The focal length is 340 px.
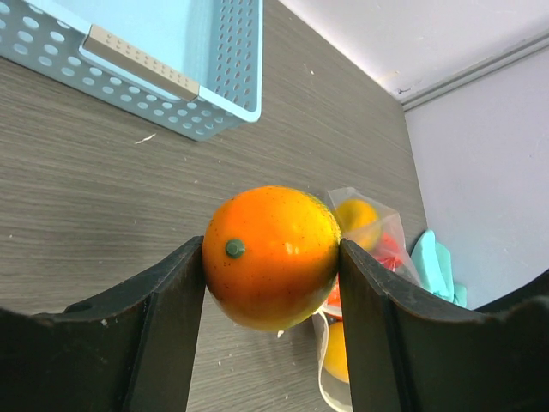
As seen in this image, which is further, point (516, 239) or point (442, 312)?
point (516, 239)

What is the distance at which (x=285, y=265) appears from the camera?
11.5cm

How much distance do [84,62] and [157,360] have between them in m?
0.233

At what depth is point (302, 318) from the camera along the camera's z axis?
0.130 m

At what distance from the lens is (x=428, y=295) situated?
85 mm

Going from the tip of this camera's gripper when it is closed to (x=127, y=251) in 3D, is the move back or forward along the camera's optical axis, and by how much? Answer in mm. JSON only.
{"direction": "forward", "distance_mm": 121}

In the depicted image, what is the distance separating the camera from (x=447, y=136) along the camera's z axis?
83.0 centimetres

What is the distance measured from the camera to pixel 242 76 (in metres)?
0.332

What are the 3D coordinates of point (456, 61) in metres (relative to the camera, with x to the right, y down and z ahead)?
(0.422, -0.339, 0.772)

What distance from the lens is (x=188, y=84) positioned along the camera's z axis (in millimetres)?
250

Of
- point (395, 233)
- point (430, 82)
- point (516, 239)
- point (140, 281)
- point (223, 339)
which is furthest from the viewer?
point (430, 82)

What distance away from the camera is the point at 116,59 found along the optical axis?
0.222 metres

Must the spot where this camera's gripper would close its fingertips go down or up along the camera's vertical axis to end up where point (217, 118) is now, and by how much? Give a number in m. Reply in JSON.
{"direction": "up", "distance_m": 0.096}

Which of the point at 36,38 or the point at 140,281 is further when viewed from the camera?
the point at 36,38

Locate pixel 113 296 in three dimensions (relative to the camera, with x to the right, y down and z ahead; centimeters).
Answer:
(-4.0, 2.2, 8.2)

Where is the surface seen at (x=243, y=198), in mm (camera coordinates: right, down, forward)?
(-12, -3, 128)

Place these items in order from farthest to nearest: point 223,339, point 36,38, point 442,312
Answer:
point 223,339, point 36,38, point 442,312

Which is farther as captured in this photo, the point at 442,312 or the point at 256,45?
the point at 256,45

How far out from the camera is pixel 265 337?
34.8 centimetres

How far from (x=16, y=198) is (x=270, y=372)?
27.0 cm

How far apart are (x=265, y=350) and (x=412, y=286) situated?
0.933ft

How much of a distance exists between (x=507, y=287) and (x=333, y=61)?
0.587 meters

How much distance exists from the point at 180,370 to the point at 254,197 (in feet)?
0.207

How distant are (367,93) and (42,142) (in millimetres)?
632

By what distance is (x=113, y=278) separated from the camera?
0.841ft

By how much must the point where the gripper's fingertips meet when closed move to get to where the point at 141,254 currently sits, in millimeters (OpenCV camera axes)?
(-108, 22, 128)

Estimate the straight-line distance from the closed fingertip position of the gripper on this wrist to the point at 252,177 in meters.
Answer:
0.254
